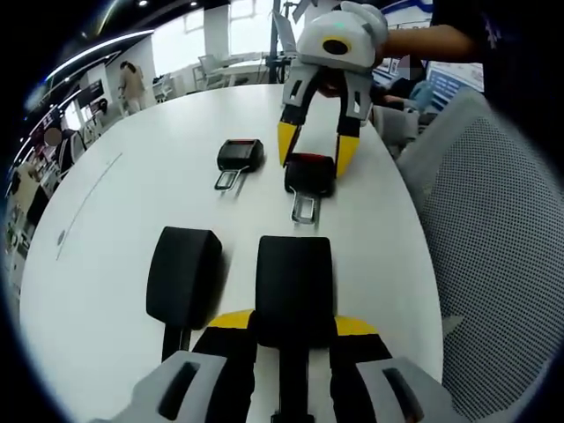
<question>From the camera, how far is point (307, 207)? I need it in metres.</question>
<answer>0.19 metres</answer>
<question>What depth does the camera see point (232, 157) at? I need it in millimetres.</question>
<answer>202 millimetres</answer>
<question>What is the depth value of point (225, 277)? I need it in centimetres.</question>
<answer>14 centimetres</answer>
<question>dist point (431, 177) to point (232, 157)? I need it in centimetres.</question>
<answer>26 centimetres</answer>
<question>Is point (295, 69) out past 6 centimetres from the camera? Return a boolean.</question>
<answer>True</answer>
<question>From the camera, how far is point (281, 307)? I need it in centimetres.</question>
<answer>10 centimetres</answer>
